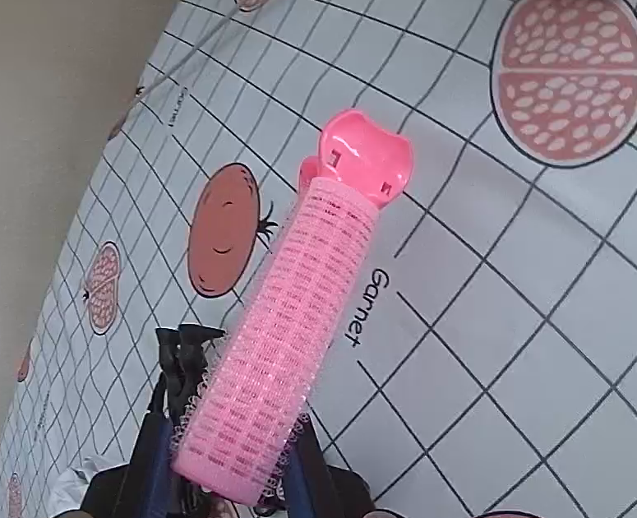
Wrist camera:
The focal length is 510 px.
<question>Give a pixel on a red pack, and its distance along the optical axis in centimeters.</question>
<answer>no red pack in view</answer>
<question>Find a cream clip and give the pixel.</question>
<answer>not in frame</answer>
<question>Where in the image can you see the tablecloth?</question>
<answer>(622,372)</answer>
